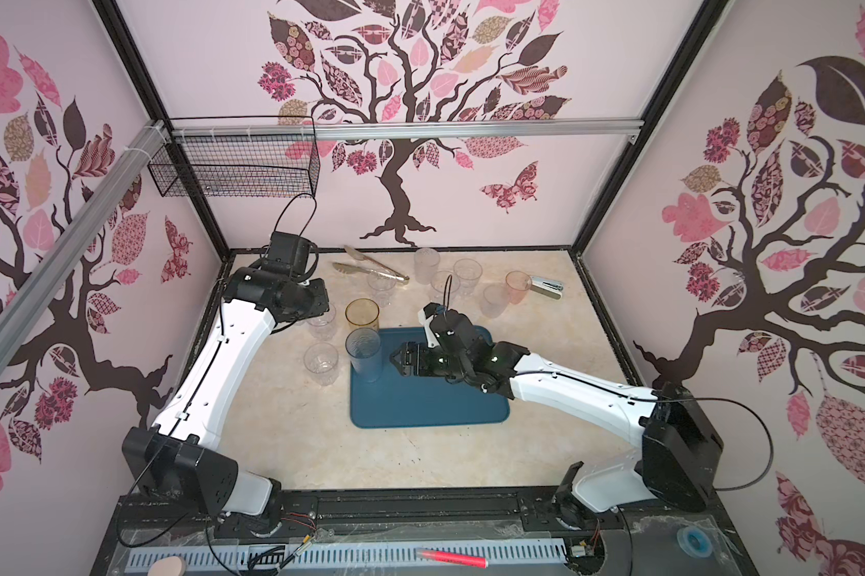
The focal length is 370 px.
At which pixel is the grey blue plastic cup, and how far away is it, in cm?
(363, 345), 91.0 cm
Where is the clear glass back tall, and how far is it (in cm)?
(427, 260), 111.9 cm
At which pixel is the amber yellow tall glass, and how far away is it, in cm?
(360, 312), 91.9 cm
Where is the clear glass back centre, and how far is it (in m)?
(382, 287), 1.120 m
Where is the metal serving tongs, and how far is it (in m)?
(348, 268), 1.169 m
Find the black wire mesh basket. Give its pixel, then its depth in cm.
(278, 166), 81.1 cm
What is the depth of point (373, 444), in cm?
84.7
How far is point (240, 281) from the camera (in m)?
0.52
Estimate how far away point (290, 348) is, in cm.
102.2
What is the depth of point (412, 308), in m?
1.09
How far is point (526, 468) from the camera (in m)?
0.82
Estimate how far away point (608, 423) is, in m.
0.48
